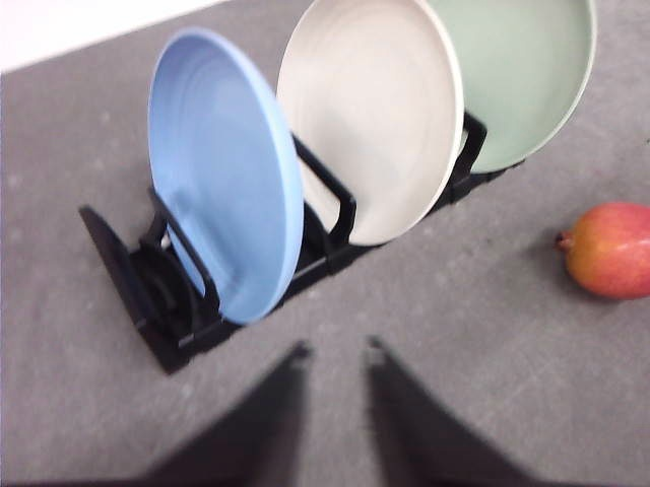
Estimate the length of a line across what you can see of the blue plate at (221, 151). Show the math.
Real size ≈ 19.2 cm
Edge pixels: (168, 42), (284, 292)
Size in pixels = √((284 − 168)² + (292 − 42)²) = 276 px
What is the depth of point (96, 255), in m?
0.423
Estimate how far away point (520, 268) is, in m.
0.418
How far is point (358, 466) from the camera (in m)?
0.319
